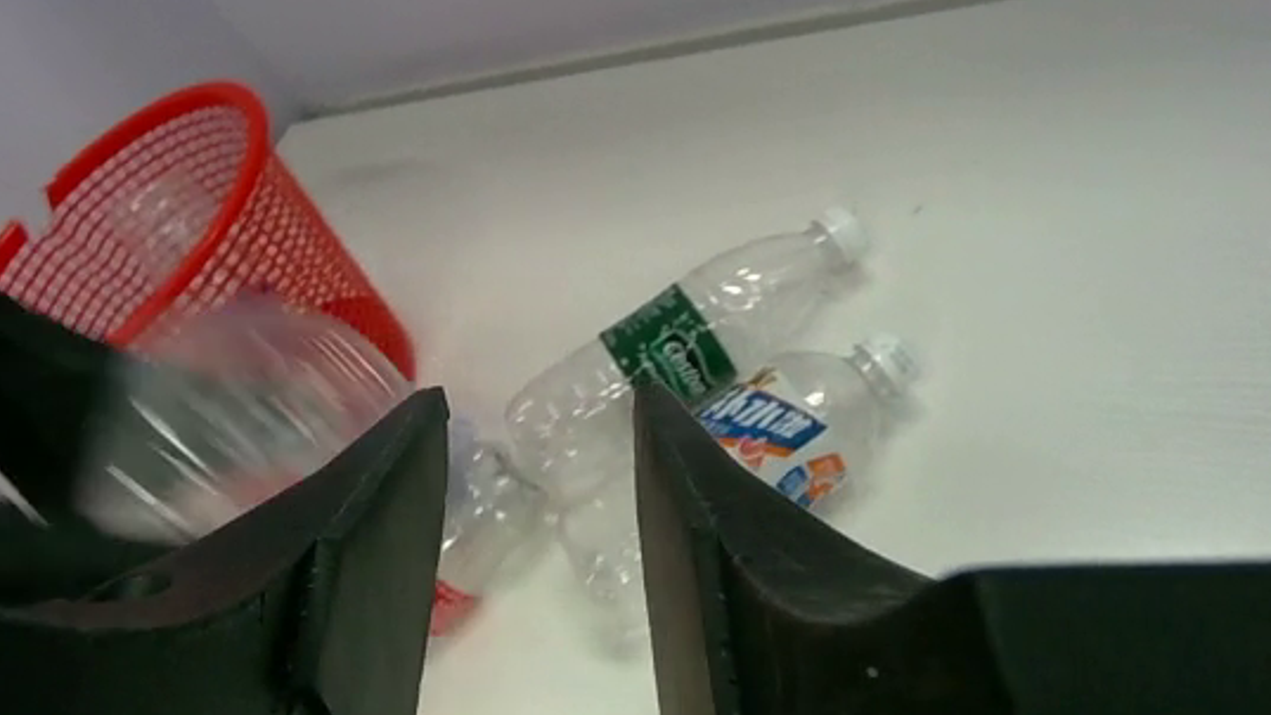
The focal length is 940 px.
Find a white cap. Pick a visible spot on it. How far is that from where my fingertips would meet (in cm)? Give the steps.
Where the fingertips would meet: at (539, 405), depth ≈ 14.9 cm
White cap: at (843, 230), depth ≈ 52.5 cm
Forward = object depth - fingertip depth = 52.5 - 14.9 = 37.6 cm
Right of the fingertips ≈ 15.7 cm
Down from the fingertips ≈ -4.9 cm
Total distance = √(forward² + right² + down²) = √(37.6² + 15.7² + (-4.9)²) = 41.0 cm
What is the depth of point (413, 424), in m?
0.124
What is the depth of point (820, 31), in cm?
70.4
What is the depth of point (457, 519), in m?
0.507
